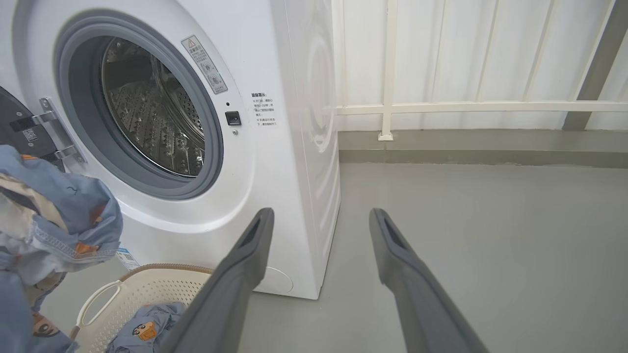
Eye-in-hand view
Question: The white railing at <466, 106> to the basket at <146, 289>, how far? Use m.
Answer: 1.260 m

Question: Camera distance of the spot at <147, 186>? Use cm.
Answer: 49.5 cm

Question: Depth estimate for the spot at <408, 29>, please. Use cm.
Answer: 94.6 cm

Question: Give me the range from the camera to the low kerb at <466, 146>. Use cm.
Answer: 102.2 cm

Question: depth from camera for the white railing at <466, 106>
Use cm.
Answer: 100.0 cm

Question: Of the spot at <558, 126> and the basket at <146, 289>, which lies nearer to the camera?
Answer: the basket at <146, 289>

